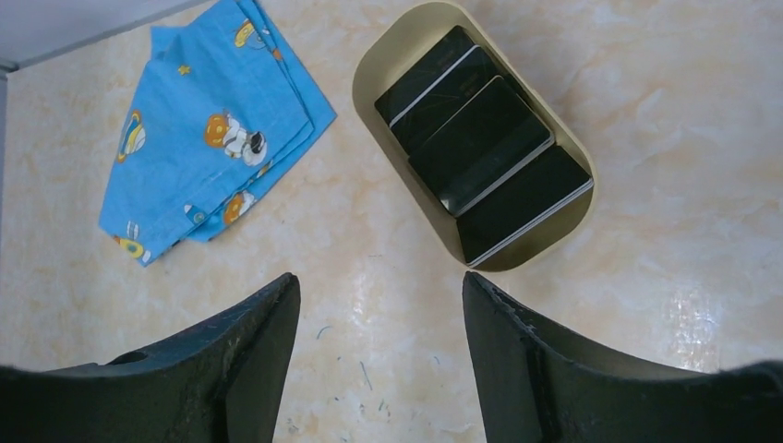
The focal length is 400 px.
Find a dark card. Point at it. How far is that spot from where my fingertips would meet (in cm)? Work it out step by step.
Where the fingertips would meet: pixel (381, 279), depth: about 14.9 cm
Dark card: pixel (493, 137), depth: about 26.9 cm
Ahead = object depth - fingertip depth = 26.9 - 14.9 = 12.0 cm
Right of the fingertips: about 7.2 cm
Down from the fingertips: about -7.9 cm
Total distance = sqrt(ahead^2 + right^2 + down^2) = sqrt(12.0^2 + 7.2^2 + (-7.9)^2) = 16.1 cm
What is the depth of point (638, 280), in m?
0.24
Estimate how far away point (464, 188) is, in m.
0.28
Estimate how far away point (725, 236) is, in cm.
22.5
